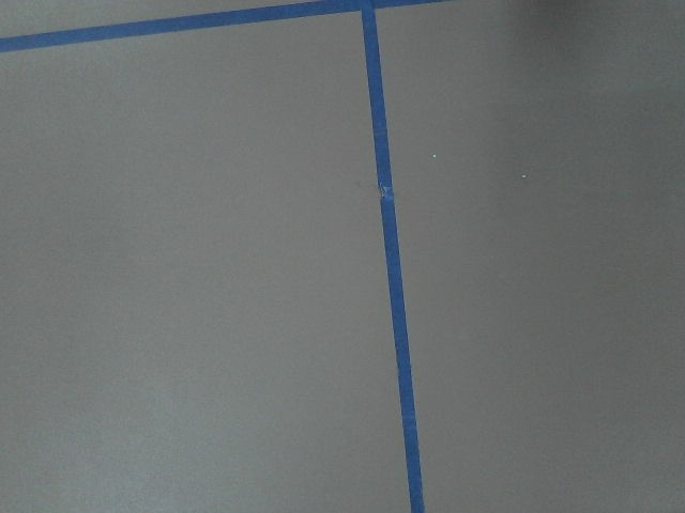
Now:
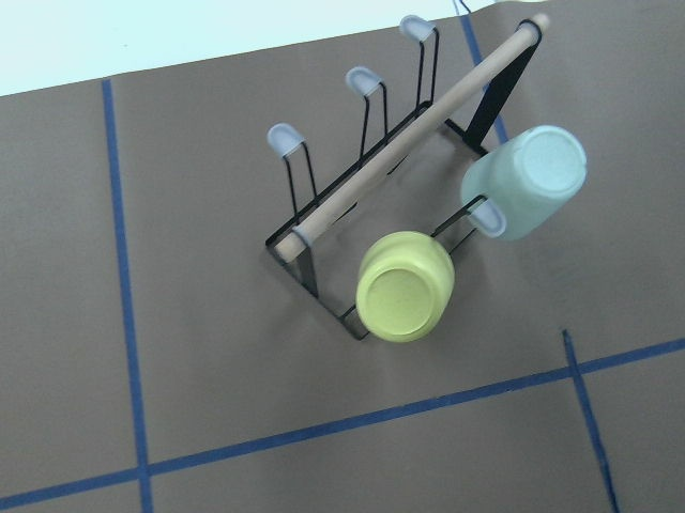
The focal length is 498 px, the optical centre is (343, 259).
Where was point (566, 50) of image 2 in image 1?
out of view
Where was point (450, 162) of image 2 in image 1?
out of view
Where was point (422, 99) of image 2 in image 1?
out of view
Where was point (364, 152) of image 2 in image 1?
out of view
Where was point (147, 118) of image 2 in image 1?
out of view
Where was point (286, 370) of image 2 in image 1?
out of view
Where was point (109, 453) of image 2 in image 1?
out of view
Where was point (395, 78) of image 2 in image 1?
out of view
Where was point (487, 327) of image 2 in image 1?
out of view
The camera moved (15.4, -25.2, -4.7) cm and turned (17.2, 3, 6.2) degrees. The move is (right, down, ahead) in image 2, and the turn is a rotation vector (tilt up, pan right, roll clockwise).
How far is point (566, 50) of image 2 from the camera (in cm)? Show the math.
Same point in image 1: out of view, so can't triangulate
Depth ≈ 56.3 cm
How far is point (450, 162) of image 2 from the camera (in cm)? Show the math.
Same point in image 1: out of view, so can't triangulate
Depth ≈ 52.2 cm
